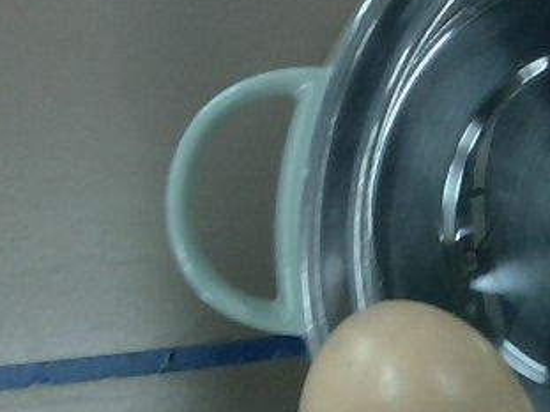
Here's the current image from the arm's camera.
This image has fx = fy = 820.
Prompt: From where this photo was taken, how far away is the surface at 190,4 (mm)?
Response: 332 millimeters

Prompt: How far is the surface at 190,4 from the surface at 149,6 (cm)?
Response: 1.6 centimeters

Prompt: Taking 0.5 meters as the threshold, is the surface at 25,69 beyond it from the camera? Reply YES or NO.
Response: NO

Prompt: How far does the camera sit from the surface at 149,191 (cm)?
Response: 33.4 centimeters

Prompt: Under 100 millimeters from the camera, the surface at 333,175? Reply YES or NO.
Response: NO

